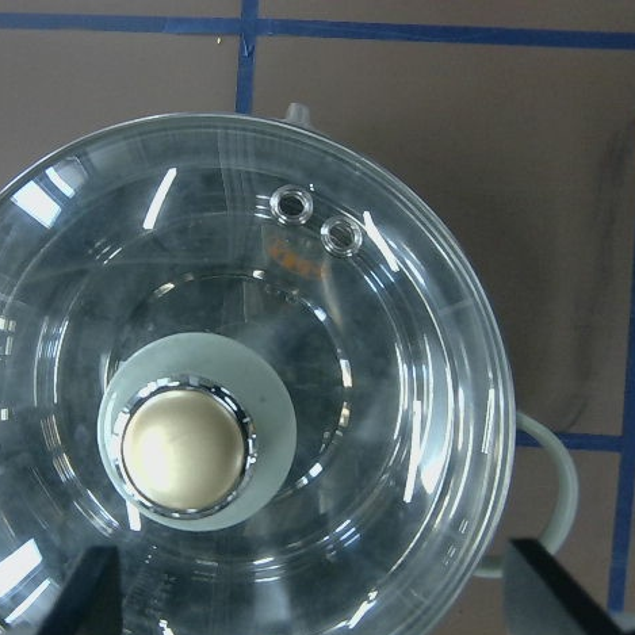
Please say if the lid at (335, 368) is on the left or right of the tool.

Right

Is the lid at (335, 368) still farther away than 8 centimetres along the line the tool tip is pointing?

Yes

